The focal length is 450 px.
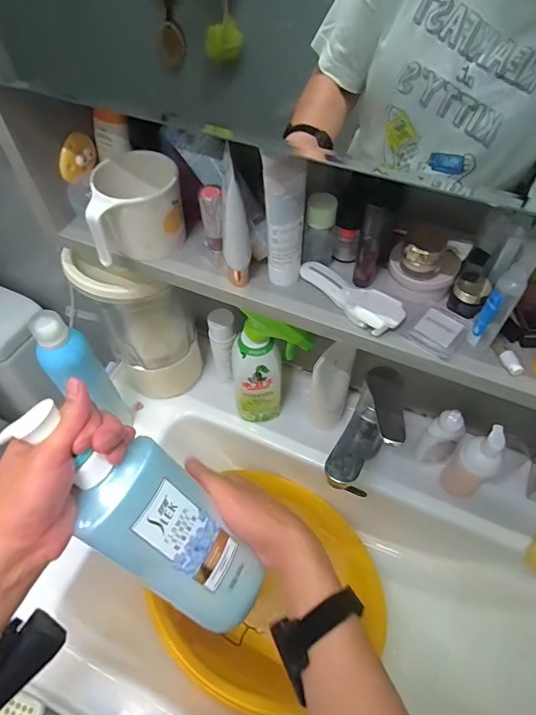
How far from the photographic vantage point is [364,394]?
1.763ft

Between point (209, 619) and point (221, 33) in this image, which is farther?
point (221, 33)

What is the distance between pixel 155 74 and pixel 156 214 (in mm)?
1798

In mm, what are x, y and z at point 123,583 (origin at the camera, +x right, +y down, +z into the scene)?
(-205, 321, 639)

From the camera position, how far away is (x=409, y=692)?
55.5 centimetres

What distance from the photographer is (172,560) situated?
0.36 m

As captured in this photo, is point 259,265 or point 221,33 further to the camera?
point 221,33

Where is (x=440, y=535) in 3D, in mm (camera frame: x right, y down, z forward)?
(235, 243, 614)

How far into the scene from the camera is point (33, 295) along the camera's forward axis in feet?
2.97

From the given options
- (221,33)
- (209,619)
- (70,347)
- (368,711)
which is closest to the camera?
(368,711)

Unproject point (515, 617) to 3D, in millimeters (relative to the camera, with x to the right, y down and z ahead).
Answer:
(302, 317, 550)

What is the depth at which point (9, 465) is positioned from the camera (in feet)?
1.02

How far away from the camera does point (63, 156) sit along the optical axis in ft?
1.42

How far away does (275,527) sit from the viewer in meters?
0.41

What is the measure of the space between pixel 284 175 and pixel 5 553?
0.32 metres

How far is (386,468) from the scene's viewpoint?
64.4cm

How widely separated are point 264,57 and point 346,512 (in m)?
1.75

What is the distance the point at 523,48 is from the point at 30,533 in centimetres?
69.5

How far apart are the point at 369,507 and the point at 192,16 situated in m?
1.81

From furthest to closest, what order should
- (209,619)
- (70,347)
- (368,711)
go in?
1. (70,347)
2. (209,619)
3. (368,711)

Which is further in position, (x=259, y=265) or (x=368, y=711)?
(x=259, y=265)

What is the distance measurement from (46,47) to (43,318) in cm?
187.9

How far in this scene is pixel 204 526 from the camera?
0.38 metres
